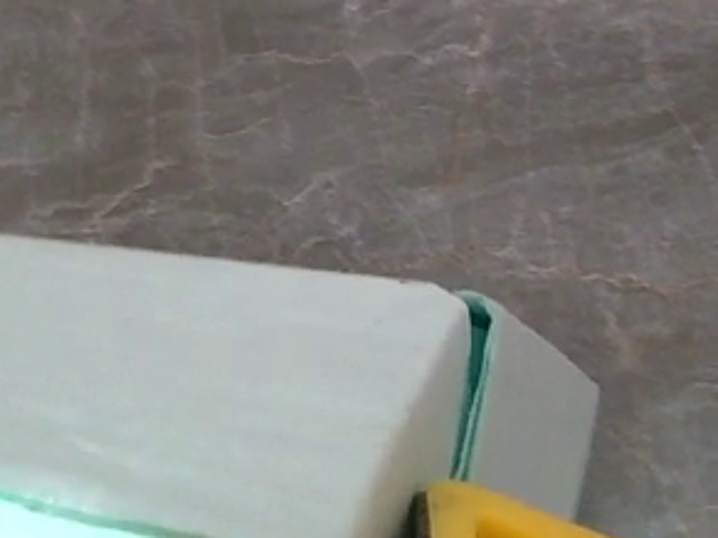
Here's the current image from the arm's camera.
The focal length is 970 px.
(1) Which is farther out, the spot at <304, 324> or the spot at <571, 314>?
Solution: The spot at <571, 314> is further away.
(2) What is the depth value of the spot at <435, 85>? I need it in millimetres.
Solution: Depth: 219 mm.
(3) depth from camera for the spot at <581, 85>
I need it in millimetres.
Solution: Roughly 206 mm from the viewpoint.
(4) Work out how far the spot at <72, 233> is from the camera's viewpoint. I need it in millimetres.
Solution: That's 251 mm.
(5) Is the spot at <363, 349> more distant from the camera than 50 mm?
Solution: yes
